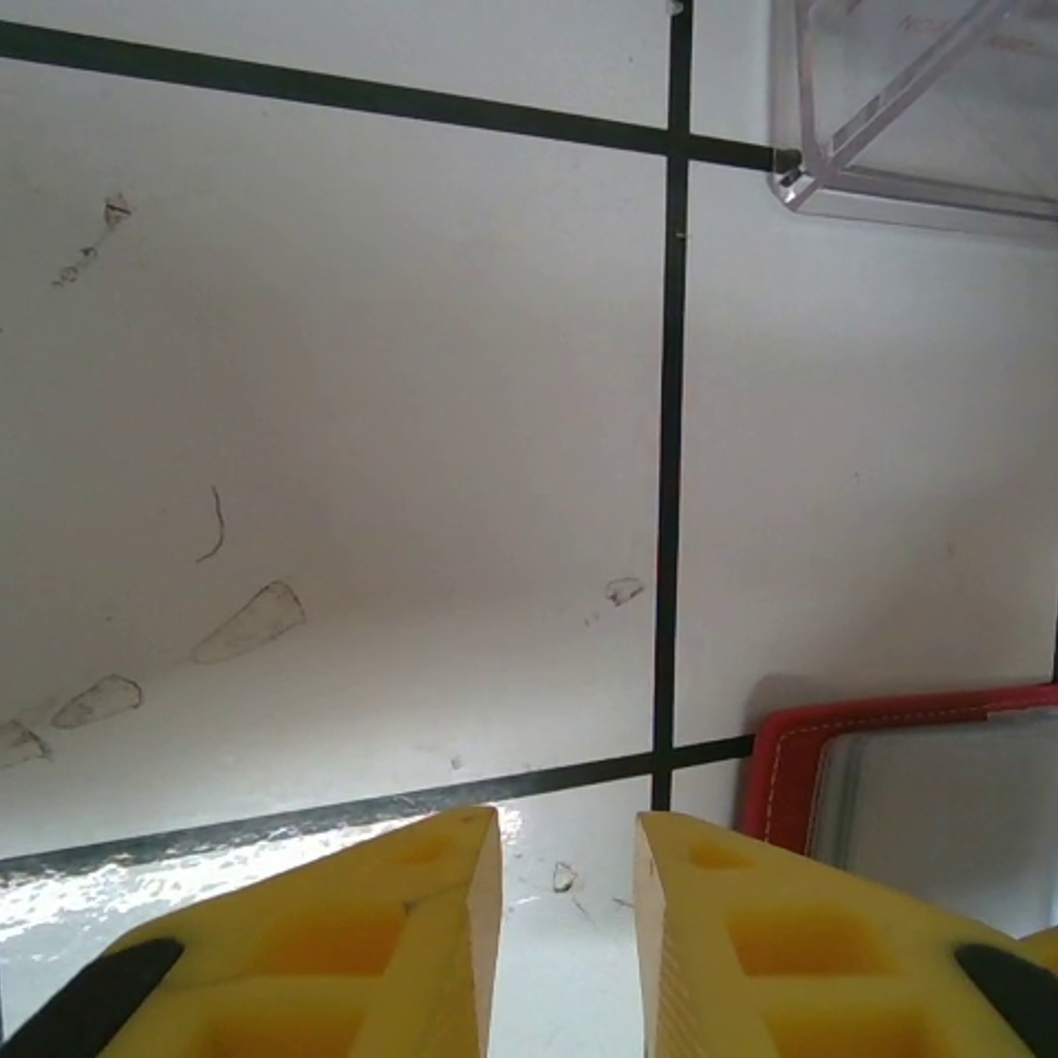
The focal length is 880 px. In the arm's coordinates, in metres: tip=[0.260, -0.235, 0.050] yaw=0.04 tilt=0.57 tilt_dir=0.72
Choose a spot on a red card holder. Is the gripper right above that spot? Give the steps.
Red card holder: pixel (776, 814)
Where the gripper would land: (443, 733)
Gap right in the picture ≈ 0.058 m
Gap up in the picture ≈ -0.021 m
Picture right, in the arm's axes = (cos(yaw), sin(yaw)) = (cos(0.04), sin(0.04)) = (0.999, 0.040)
Picture up, in the arm's axes = (-sin(yaw), cos(yaw)) = (-0.040, 0.999)
Move = gap right × picture right + gap up × picture up = 0.058 × (0.999, 0.040) + (-0.021) × (-0.040, 0.999) = (0.059, -0.019) m
Goal = tip + move = (0.260, -0.235) + (0.059, -0.019) = (0.319, -0.254) m
Distance to move = √(0.059² + (-0.019)²) = 0.062 m
Lined up (within 0.02 m)? 0.062 ≥ 0.02, so no
